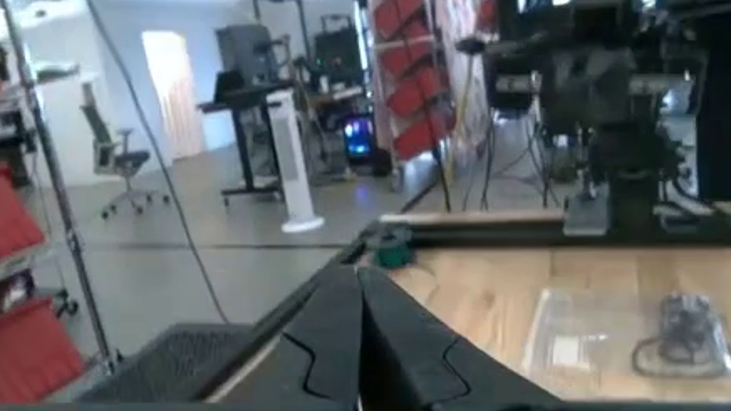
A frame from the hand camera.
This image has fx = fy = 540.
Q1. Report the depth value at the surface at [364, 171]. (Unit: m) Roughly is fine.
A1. About 5.06 m.

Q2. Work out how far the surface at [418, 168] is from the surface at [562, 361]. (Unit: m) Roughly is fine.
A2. 3.84 m or so.

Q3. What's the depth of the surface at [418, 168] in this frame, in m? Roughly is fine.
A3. That's 4.30 m.

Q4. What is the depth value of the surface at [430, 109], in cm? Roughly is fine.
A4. Around 385 cm.

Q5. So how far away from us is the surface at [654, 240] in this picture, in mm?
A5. Somewhere near 706 mm.

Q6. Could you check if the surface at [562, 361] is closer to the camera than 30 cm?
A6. Nope.

